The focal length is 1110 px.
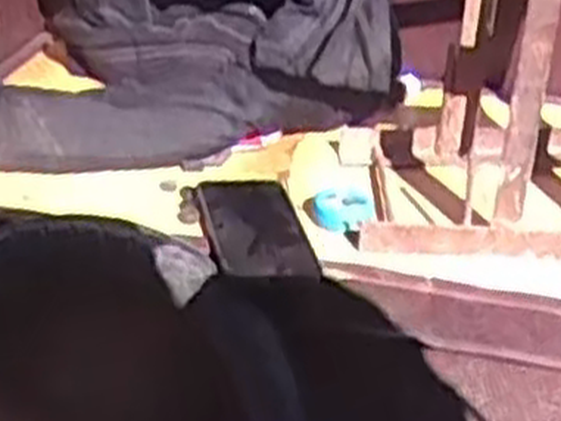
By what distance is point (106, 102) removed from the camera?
104.7 centimetres

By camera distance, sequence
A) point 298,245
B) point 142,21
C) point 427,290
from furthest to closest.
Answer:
point 298,245
point 142,21
point 427,290

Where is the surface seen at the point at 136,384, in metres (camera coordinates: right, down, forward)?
(-0.127, 0.154, 0.991)

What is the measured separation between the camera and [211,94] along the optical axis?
1056 mm

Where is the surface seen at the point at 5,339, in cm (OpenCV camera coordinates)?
(-22.7, 10.6, 92.6)

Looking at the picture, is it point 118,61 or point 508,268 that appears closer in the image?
point 508,268

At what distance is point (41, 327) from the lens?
923mm

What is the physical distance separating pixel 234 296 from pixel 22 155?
271 mm

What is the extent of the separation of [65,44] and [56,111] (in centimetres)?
18.0

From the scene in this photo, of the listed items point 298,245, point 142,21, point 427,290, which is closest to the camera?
point 427,290

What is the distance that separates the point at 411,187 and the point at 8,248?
38.1cm

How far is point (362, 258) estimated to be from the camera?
927 millimetres

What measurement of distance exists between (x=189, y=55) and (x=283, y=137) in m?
0.128

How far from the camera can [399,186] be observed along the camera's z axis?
1038 millimetres

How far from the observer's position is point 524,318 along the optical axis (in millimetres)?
876

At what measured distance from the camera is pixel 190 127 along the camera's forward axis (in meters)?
1.032

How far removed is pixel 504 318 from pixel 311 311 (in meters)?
0.154

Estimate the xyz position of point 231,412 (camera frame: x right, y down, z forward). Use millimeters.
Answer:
(-40, 166, 916)

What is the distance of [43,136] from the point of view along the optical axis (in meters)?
0.995

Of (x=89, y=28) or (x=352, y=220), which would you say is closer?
(x=352, y=220)

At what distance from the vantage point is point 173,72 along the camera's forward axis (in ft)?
3.570

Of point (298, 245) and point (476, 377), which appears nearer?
point (476, 377)

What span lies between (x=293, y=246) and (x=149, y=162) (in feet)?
0.921
